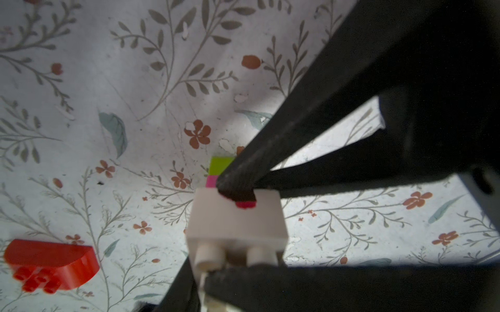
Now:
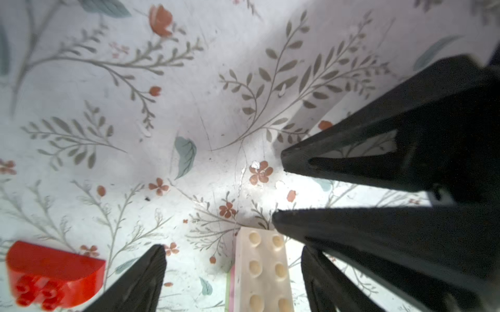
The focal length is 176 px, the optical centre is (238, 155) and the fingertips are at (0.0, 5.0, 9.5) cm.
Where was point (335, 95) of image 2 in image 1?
[249, 19]
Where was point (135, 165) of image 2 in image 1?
[75, 152]
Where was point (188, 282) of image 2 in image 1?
[173, 256]
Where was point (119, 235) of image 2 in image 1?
[92, 221]
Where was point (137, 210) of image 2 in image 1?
[97, 196]
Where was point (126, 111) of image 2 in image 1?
[40, 97]
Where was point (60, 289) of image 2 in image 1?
[54, 275]
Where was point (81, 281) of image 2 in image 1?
[70, 266]
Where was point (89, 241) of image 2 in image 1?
[71, 231]
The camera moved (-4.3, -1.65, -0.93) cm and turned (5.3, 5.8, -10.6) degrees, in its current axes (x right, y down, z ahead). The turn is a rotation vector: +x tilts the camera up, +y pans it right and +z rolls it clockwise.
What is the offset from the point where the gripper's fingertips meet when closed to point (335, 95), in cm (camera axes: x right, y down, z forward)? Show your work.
In image 1: (249, 19)
Lens distortion: small
Corrected for the turn = (249, 19) rotated by (-5.3, -5.8, 10.6) degrees = (253, 47)
Parallax in x = 253 - 335 = -82 px
Pixels from centre = 253 - 238 = 15 px
Depth = (focal length × move right - pixels from centre × move ahead) / parallax = (176 × (-4.3) - 15 × (-0.93)) / (-82) = (-756.8 - (-13.95)) / (-82) = -742.85 / (-82) = 9.1 cm
Right of the camera ≈ 5.1 cm
Down from the camera ≈ -2.9 cm
Offset = (right, down, depth) - fingertips = (5.1, -2.9, 9.1) - (0.0, 5.0, 9.5) = (5.1, -7.9, -0.4) cm
Between the fingers? no
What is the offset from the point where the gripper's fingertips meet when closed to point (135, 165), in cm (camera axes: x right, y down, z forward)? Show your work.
In image 1: (75, 152)
Lens distortion: small
Corrected for the turn = (75, 152) rotated by (-5.3, -5.8, 10.6) degrees = (42, 134)
Parallax in x = 42 - 135 = -93 px
Pixels from centre = 42 - 238 = -196 px
Depth = (focal length × move right - pixels from centre × move ahead) / parallax = (176 × (-4.3) - (-196) × (-0.93)) / (-93) = (-756.8 - 182.28) / (-93) = -939.08 / (-93) = 10.1 cm
Right of the camera = (x - centre x) × depth / focal length = (135 - 238) × 10.1 / 176 = -5.9 cm
Down from the camera = (y - centre y) × depth / focal length = (165 - 155) × 10.1 / 176 = 0.6 cm
Offset = (right, down, depth) - fingertips = (-5.9, 0.6, 10.1) - (0.0, 5.0, 9.5) = (-5.9, -4.4, 0.6) cm
Between the fingers? no
